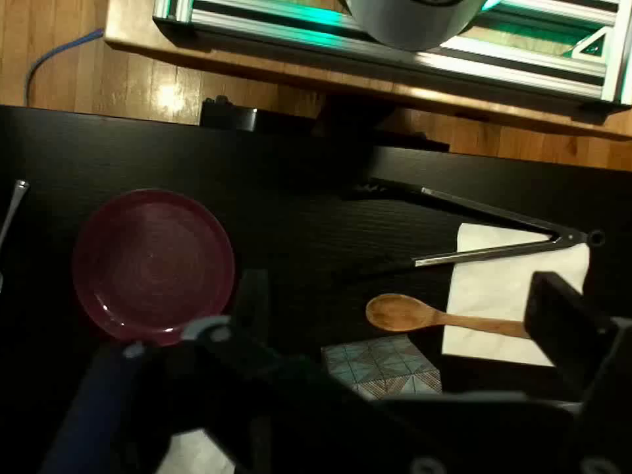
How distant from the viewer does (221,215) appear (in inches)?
22.99

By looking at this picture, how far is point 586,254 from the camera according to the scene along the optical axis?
61.3cm

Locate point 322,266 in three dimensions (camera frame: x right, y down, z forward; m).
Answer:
(0.008, 0.037, 0.596)

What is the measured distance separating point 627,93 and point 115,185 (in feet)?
1.915

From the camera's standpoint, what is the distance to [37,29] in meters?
1.357

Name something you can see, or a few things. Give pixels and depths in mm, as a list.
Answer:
- wooden spoon (405,312): 596 mm

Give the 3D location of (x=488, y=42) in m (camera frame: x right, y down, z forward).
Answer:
(0.196, -0.221, 0.555)

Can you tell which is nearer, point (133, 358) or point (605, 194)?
point (133, 358)

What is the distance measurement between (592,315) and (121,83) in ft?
4.822

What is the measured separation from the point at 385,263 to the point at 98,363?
1.675 ft

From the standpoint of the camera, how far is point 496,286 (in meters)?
0.610

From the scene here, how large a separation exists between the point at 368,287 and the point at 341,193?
12.2 centimetres

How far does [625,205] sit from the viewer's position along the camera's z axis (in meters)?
0.615

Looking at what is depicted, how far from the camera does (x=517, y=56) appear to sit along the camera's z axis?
20.73 inches

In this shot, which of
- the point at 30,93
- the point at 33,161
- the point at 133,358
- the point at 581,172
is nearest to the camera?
the point at 133,358

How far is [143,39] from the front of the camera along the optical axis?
0.546 metres

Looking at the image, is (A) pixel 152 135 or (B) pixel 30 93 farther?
(B) pixel 30 93

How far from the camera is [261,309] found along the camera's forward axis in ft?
0.442
